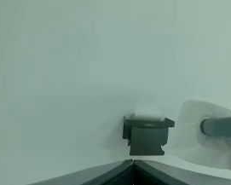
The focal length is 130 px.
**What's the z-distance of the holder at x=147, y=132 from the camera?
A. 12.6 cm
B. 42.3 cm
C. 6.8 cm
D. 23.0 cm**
B

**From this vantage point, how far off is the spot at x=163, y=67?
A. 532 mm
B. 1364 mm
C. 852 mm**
A

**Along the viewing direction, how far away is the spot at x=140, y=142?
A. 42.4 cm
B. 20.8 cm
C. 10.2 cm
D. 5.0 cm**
A

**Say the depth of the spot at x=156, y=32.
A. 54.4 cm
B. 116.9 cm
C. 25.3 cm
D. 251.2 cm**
A

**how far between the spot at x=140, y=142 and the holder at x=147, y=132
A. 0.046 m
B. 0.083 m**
A

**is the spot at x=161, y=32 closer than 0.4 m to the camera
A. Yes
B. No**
B

